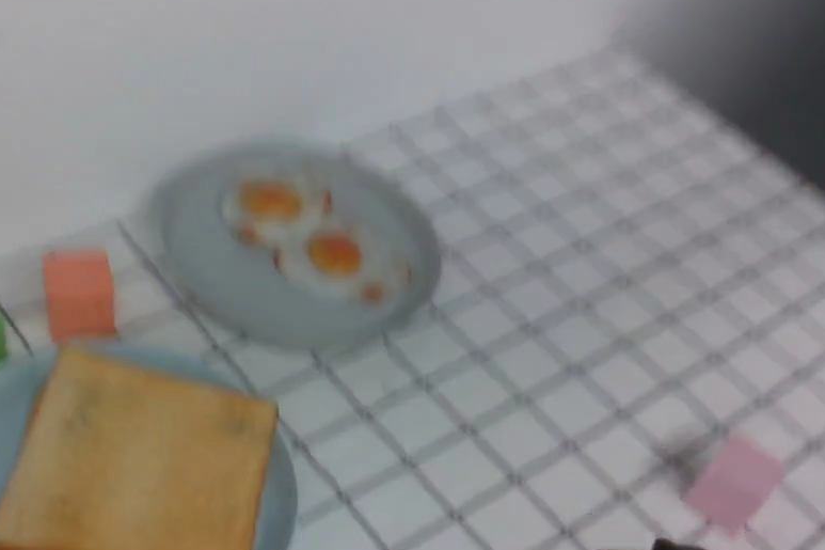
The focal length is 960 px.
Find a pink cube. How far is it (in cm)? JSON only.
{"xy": [740, 480], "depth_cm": 53.8}
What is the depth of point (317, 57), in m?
0.661
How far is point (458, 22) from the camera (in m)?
0.735
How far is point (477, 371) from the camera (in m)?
0.624
